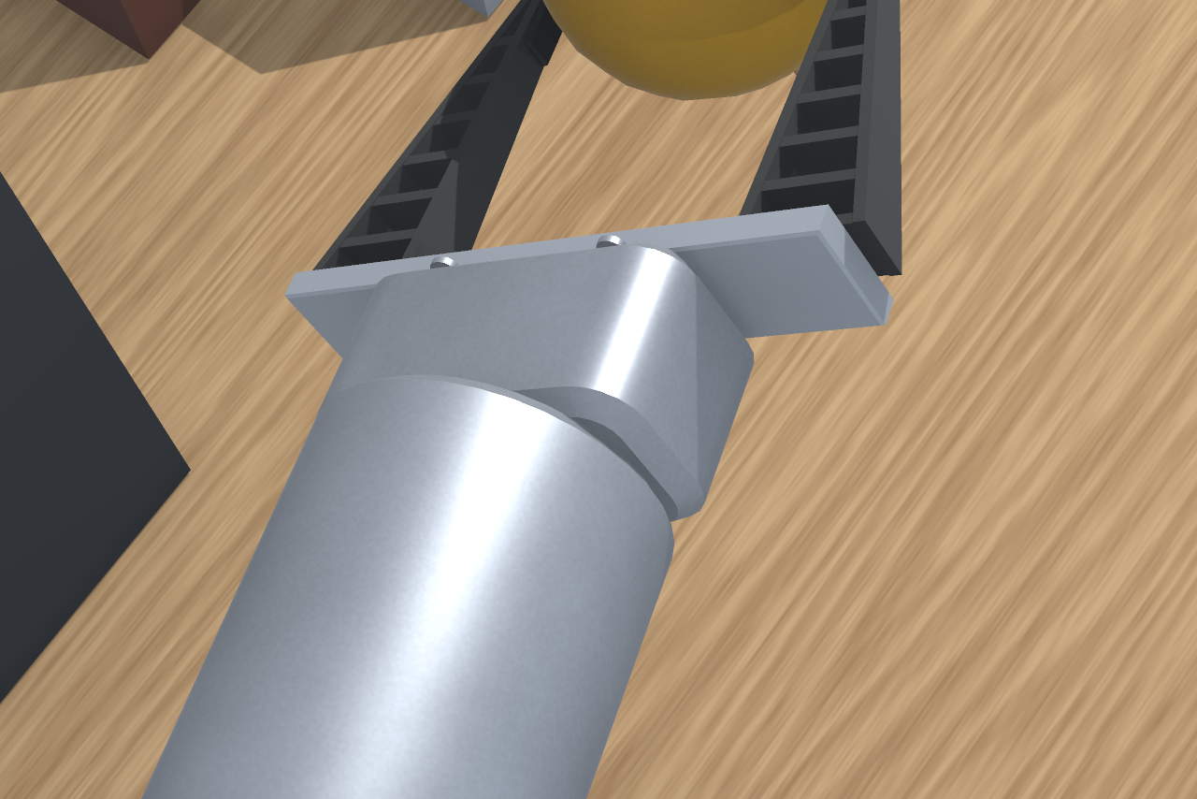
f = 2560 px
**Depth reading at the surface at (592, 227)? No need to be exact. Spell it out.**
One hundred fifty-eight centimetres.

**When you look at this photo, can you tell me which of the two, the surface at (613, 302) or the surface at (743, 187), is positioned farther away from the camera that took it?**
The surface at (743, 187).

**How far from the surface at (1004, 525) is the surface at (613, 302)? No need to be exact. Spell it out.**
One hundred twelve centimetres.

